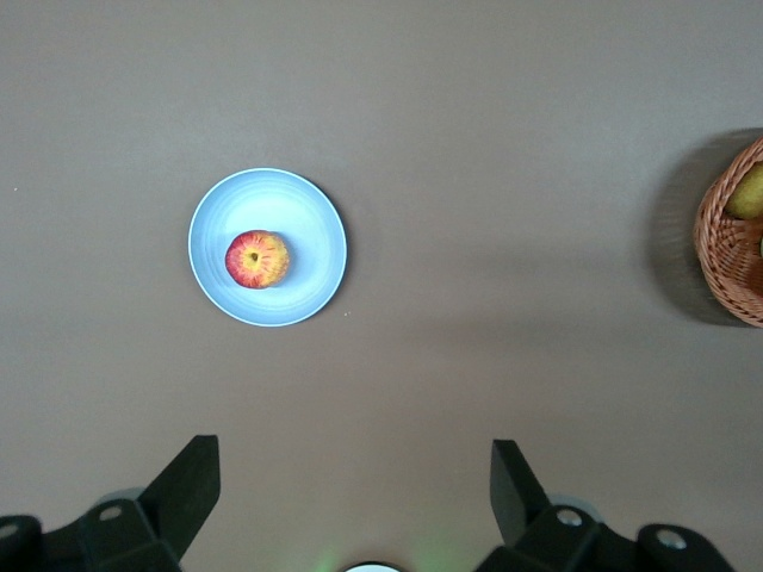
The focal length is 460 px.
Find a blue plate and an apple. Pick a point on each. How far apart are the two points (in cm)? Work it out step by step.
Blue plate: at (258, 199), depth ≈ 58.1 cm
Apple: at (258, 255), depth ≈ 53.4 cm
Gap across the image ≈ 7.5 cm
Depth gap = 58.1 − 53.4 = 4.7 cm
Straight-line distance = √(gap across the image² + depth gap²) = √(7.5² + 4.7²) = 8.9 cm
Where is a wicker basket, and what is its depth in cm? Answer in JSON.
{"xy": [727, 243], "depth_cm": 57.2}
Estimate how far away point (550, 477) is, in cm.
64.9
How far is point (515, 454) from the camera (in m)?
0.138
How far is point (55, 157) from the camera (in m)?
0.580
